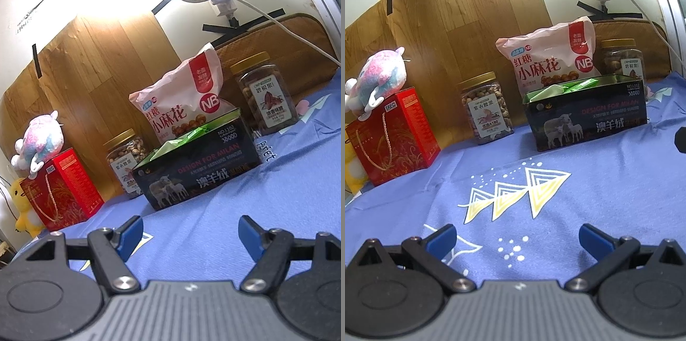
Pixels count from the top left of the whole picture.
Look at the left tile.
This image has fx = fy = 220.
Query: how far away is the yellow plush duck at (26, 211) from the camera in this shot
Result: 0.628 m
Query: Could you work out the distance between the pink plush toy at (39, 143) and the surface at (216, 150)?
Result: 0.460 m
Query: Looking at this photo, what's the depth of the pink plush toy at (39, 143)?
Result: 0.505 m
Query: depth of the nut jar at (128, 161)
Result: 0.520 m
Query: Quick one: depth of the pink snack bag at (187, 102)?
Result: 0.462 m
